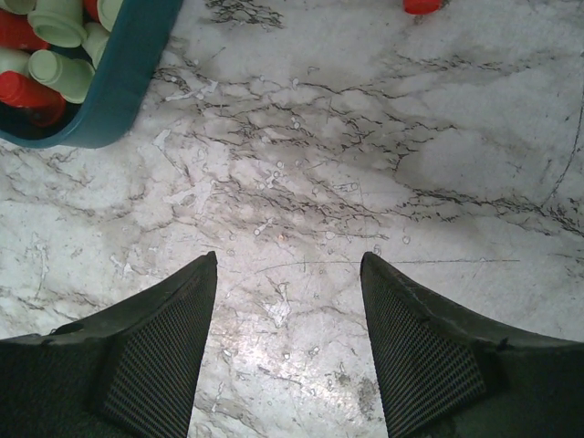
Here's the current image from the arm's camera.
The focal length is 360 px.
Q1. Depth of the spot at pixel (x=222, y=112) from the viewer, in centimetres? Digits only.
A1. 28.7

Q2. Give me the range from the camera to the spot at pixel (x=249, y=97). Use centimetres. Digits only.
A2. 28.2

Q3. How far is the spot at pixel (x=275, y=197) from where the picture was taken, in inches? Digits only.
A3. 11.0

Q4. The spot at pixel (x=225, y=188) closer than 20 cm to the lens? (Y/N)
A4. N

